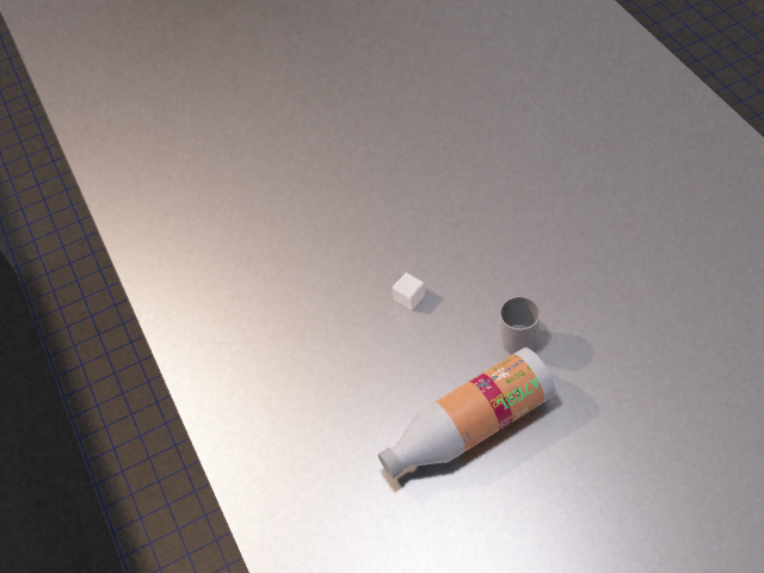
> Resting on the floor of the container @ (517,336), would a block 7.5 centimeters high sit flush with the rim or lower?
no
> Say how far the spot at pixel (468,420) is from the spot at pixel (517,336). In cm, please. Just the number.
12.2
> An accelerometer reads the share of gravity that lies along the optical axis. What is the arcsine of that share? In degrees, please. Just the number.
54
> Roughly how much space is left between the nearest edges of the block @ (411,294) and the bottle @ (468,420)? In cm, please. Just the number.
13.6
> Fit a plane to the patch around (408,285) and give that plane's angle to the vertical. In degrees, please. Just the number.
89
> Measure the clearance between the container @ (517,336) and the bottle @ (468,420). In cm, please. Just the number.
1.2
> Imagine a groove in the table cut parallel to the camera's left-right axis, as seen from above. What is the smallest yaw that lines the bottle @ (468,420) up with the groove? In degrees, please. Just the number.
32
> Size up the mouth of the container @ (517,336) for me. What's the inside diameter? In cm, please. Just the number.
4.2
